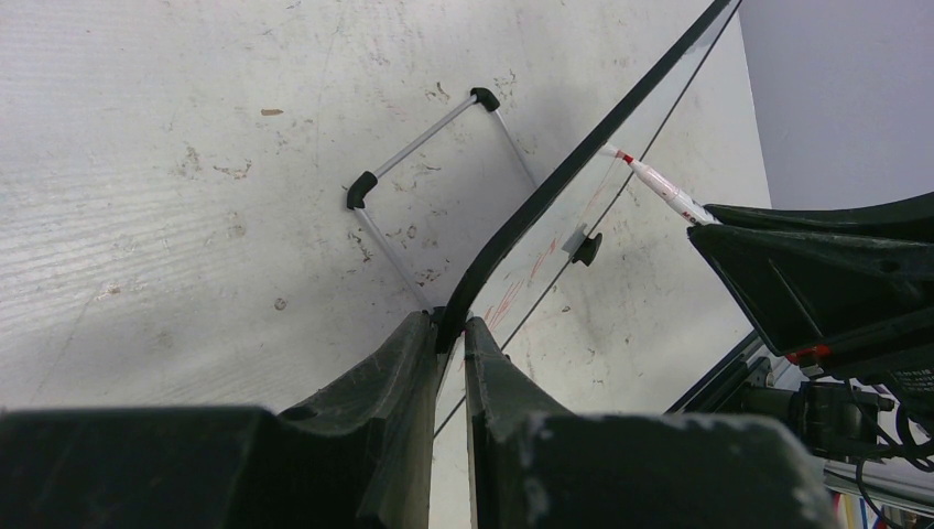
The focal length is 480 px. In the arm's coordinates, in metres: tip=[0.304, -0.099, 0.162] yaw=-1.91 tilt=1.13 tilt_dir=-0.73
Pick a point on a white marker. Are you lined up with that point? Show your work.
White marker: at (692, 212)
Spot straight below the gripper: (287, 321)
Offset right in the image ~ 0.156 m
Offset up in the image ~ 0.059 m
Image right, in the arm's axes = (cos(yaw), sin(yaw)) = (cos(-1.91), sin(-1.91)) = (-0.333, -0.943)
Image up, in the arm's axes = (-sin(yaw), cos(yaw)) = (0.943, -0.333)
Move = offset right * image right + offset up * image up = 0.156 * (-0.333, -0.943) + 0.059 * (0.943, -0.333) = (0.004, -0.167) m
Goal = tip + move = (0.304, -0.099) + (0.004, -0.167) = (0.308, -0.266) m
Length of the move = sqrt(0.004**2 + (-0.167)**2) = 0.167 m
Lined up (within 0.02 m)? 0.167 >= 0.02, so no
